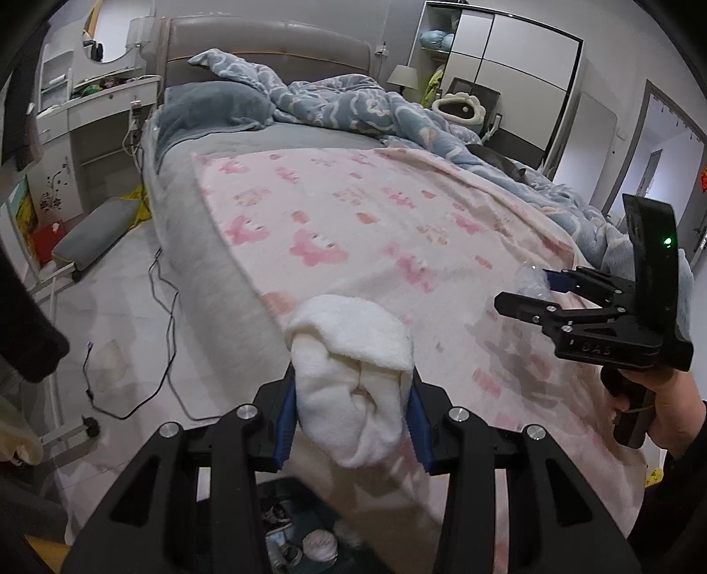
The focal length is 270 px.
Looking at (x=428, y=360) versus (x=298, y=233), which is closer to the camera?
(x=428, y=360)

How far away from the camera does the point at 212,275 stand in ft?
0.978

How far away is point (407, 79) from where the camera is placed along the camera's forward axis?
5.819 feet

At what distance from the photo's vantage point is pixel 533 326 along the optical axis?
10.26 inches

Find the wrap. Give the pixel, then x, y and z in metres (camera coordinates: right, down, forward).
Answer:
(531, 283), at (0.150, -0.007, 0.192)

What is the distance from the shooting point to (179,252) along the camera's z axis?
0.434 m

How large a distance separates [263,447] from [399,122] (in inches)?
33.14

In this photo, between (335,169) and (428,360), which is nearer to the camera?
(428,360)

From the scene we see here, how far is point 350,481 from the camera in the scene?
6.43 inches

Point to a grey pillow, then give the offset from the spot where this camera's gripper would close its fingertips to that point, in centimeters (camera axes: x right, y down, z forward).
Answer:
[211,111], offset (-44.1, -60.7, 50.0)

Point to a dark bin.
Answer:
(305, 526)

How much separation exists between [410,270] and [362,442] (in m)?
0.224

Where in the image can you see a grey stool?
(94, 234)

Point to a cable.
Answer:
(172,315)

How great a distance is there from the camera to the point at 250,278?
0.822 ft

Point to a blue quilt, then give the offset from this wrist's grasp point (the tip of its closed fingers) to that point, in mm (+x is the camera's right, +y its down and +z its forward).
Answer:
(354, 107), offset (11, -660, 633)

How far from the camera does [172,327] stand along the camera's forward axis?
64.5 cm

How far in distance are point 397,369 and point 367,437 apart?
0.088ft

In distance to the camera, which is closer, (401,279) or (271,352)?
(271,352)

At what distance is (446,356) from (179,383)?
623 mm

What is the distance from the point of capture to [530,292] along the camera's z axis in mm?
182

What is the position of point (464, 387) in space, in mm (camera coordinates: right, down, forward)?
(88, 74, 189)

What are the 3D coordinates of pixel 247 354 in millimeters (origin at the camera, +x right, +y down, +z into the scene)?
(-100, 60, 244)
